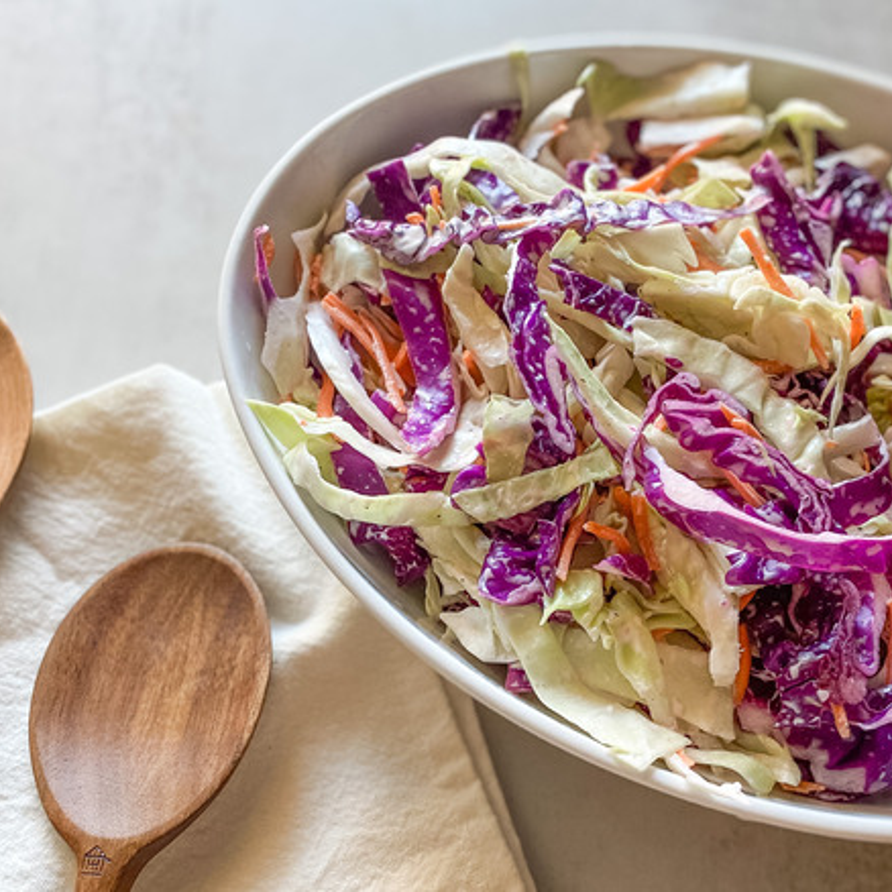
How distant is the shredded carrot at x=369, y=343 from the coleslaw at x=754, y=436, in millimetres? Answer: 104 millimetres or so.
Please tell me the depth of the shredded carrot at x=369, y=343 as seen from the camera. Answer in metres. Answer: The depth is 0.472 metres.
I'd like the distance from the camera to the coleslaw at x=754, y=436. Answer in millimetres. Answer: I'd say 448 millimetres.
